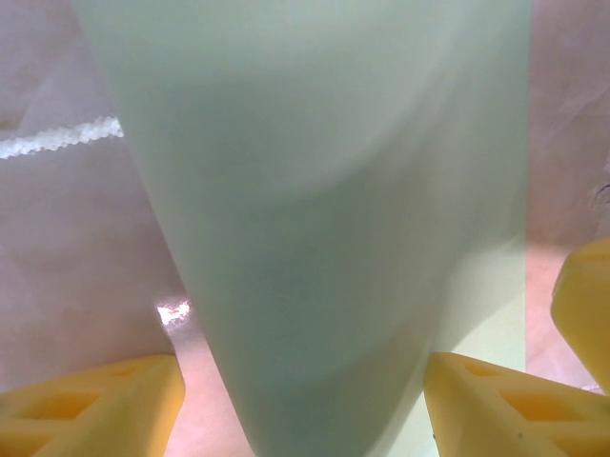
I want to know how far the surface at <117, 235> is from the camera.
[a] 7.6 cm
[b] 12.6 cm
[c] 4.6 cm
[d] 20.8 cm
[a]
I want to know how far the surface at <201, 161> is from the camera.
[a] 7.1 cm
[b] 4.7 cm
[a]
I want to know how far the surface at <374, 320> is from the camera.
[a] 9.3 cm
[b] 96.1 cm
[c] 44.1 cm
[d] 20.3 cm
[a]
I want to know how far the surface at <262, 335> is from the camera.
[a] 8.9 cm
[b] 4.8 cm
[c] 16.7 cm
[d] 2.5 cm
[a]
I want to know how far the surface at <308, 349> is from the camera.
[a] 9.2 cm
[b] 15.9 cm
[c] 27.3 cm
[a]
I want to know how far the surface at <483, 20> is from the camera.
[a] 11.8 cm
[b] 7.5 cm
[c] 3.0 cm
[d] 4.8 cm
[b]
